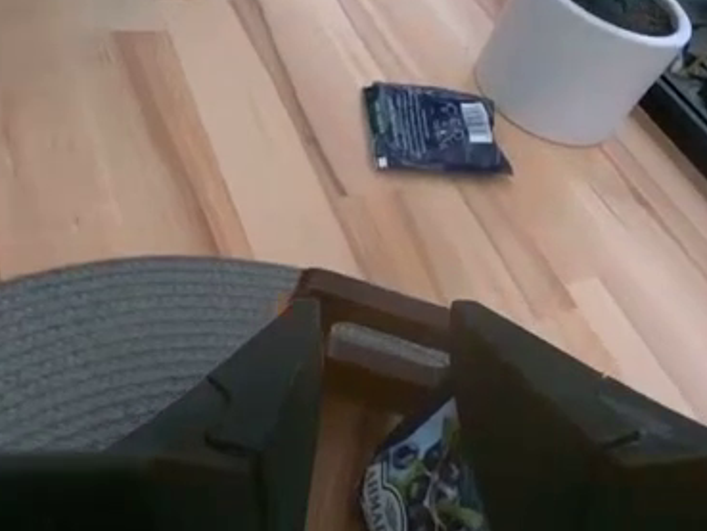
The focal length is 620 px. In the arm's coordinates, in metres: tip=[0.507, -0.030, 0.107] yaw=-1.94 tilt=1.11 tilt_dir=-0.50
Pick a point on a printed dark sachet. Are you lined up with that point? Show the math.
Printed dark sachet: pixel (410, 482)
Going straight down, the gripper lands at: (278, 522)
Offset right in the picture ≈ 0.030 m
Offset up in the picture ≈ 0.002 m
Picture right, in the arm's axes = (cos(yaw), sin(yaw)) = (cos(-1.94), sin(-1.94)) = (-0.361, -0.933)
Picture up, in the arm's axes = (-sin(yaw), cos(yaw)) = (0.933, -0.361)
Move = offset right * picture right + offset up * picture up = 0.030 * (-0.361, -0.933) + 0.002 * (0.933, -0.361) = (-0.009, -0.029) m
Goal = tip + move = (0.507, -0.030) + (-0.009, -0.029) = (0.498, -0.059) m
Distance to move = sqrt((-0.009)^2 + (-0.029)^2) = 0.030 m
Lined up (within 0.02 m)? 0.030 >= 0.02, so no
